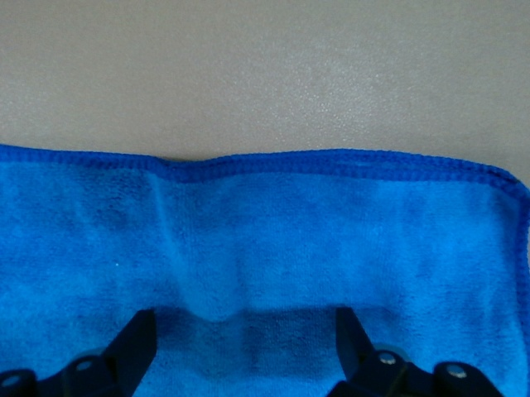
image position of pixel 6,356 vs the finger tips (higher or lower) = Lower.
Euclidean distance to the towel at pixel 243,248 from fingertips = 1.8 inches.
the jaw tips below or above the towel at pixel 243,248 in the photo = Below.
